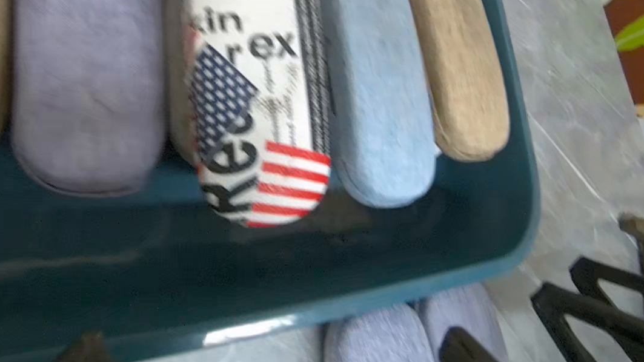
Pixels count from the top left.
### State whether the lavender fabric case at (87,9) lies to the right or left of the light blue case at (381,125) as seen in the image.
left

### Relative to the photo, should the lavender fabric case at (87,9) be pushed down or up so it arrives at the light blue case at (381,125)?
down

